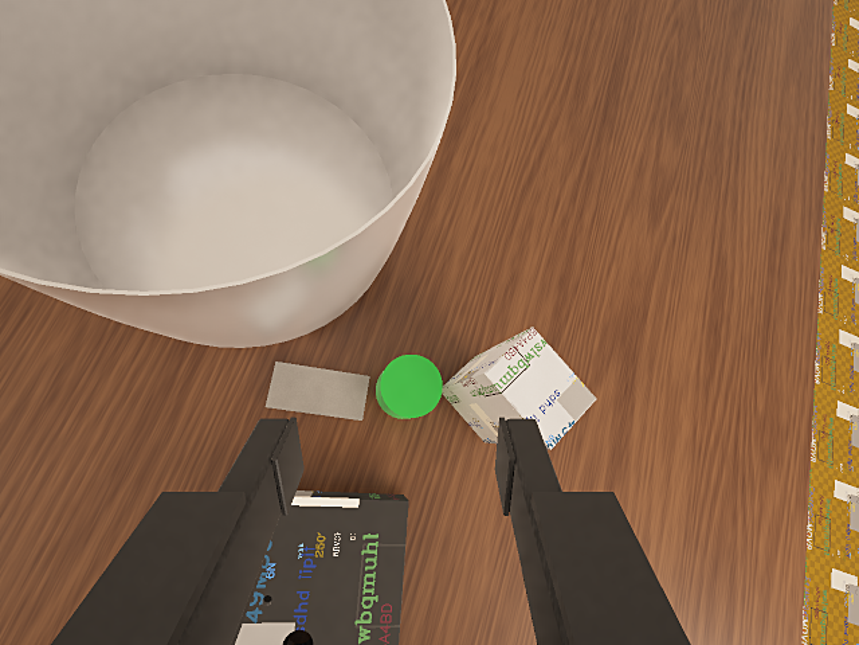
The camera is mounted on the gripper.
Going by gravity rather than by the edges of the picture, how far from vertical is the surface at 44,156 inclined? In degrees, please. 5 deg
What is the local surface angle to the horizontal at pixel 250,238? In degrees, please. 0 deg
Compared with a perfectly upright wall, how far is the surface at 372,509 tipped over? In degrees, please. 90 deg
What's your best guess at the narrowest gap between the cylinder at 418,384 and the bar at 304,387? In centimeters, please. 0.6cm
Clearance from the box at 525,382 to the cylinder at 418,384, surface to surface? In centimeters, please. 0.6cm
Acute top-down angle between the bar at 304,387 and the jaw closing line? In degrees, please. 8 deg
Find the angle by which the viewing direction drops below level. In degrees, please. 72 deg
